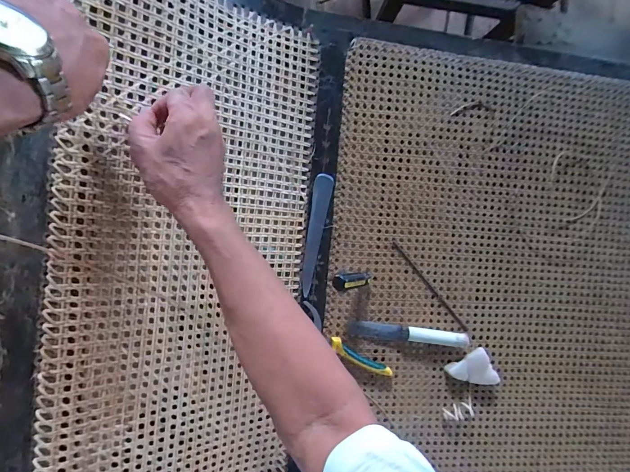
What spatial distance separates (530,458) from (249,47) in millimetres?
778

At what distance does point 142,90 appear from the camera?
375mm

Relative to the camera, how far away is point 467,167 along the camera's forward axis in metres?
0.538

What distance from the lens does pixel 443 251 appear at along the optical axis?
537 mm

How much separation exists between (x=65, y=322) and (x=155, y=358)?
105mm

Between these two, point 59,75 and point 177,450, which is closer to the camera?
point 59,75

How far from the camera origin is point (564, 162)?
559 millimetres

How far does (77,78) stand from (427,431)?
0.627 metres

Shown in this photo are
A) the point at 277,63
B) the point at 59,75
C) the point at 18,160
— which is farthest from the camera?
the point at 277,63

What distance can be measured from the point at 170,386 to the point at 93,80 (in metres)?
0.345

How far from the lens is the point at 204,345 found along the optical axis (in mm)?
436

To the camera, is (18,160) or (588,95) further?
(588,95)

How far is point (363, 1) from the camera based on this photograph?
116.4 centimetres

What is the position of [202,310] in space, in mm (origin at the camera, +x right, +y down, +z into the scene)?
(-145, 96, 430)

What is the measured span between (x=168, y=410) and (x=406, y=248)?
39.7 cm

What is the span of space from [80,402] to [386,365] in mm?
407

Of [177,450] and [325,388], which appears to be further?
[177,450]

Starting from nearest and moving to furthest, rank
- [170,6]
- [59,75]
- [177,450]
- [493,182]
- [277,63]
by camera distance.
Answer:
[59,75] → [170,6] → [177,450] → [277,63] → [493,182]

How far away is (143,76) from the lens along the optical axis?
375 millimetres

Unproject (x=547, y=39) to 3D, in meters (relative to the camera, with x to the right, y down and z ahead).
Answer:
(0.458, -0.387, 0.659)

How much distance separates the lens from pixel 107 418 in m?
0.375

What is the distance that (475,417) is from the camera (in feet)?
1.787

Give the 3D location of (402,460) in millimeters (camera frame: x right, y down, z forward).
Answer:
(67, 171, 256)
